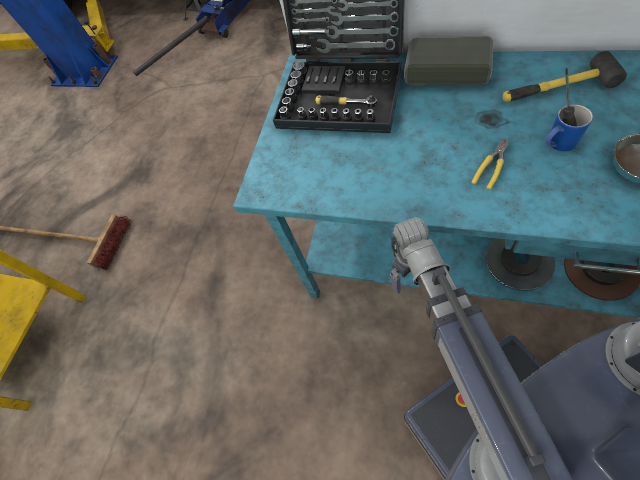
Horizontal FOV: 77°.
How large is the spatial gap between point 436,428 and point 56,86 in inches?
138.93

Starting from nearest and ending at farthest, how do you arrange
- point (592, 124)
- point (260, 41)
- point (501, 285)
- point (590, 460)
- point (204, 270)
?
point (590, 460) < point (592, 124) < point (501, 285) < point (204, 270) < point (260, 41)

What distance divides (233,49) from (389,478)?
2.846 metres

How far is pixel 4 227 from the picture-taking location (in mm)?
2453

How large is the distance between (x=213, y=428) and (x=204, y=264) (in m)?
0.793

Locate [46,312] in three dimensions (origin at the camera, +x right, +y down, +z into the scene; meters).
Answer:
(-1.449, 0.384, 2.139)

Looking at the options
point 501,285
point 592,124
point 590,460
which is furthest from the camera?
point 501,285

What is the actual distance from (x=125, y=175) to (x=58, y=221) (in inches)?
18.67

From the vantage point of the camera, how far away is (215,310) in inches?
77.35

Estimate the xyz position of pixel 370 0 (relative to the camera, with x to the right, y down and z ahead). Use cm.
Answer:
(15.3, -72.7, 122.6)

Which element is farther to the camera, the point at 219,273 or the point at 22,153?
the point at 22,153

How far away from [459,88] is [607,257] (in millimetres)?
643

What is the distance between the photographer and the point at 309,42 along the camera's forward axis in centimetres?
136.4

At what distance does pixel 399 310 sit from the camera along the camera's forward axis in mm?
1800

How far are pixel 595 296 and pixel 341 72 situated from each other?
1.171m

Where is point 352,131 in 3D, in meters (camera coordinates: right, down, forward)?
(0.101, -0.338, 1.257)

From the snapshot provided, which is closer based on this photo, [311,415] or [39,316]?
[311,415]

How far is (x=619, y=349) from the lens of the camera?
0.760 m

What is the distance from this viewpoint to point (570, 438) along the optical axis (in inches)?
28.97

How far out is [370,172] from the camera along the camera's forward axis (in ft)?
3.848

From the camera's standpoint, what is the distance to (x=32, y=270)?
6.017 ft

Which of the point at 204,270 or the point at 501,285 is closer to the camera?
the point at 501,285

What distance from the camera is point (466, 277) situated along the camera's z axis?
5.046 ft
